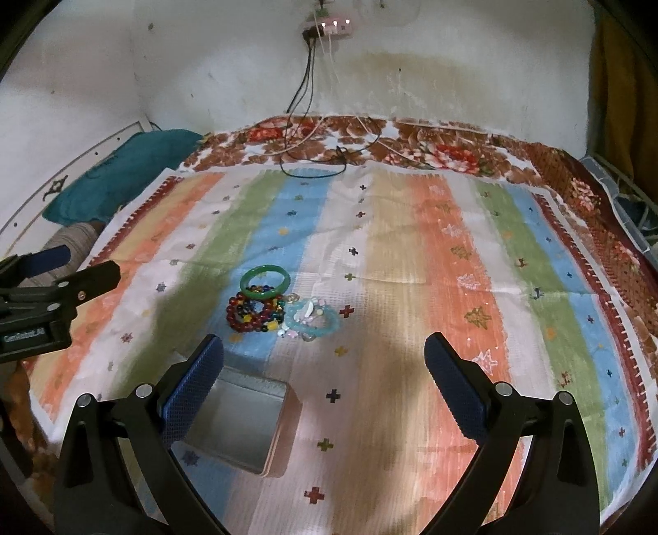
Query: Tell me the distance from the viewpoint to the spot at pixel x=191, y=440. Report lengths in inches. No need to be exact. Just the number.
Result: 8
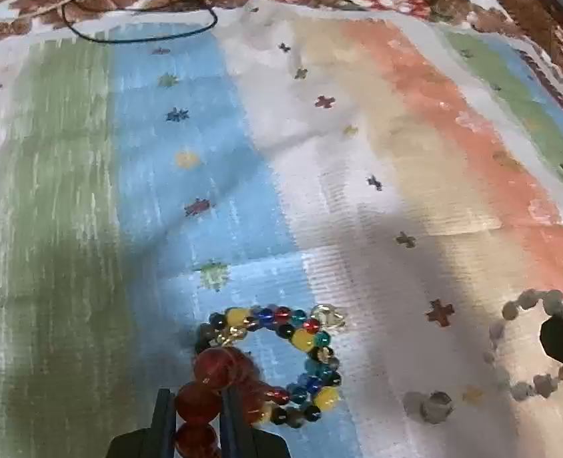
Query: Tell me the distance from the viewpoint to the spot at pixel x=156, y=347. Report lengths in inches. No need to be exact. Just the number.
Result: 9
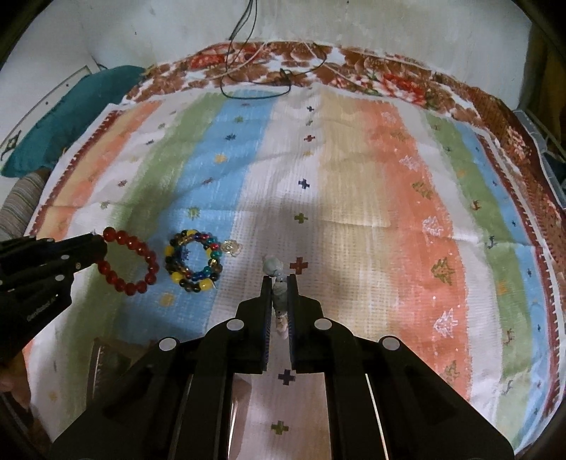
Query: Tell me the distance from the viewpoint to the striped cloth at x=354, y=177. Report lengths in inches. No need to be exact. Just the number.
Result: 12
